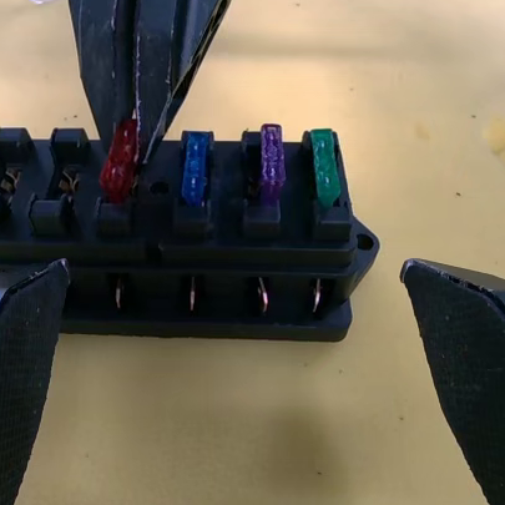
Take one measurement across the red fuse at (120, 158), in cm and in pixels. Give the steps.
Real size ≈ 1.9 cm
Edge pixels: (113, 202), (126, 121)
Apparent size = √((126 − 113)² + (202 − 121)²) = 82 px
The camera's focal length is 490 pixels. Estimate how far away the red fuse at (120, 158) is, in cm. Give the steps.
Depth = focal length × real size ÷ apparent size = 490 × 1.9 ÷ 82 = 11.4 cm
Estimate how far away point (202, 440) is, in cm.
11.5
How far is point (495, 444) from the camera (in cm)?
7.1
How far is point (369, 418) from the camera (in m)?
0.117
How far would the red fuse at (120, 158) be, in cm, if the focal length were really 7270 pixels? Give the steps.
Depth = focal length × real size ÷ apparent size = 7270 × 1.9 ÷ 82 = 168.5 cm
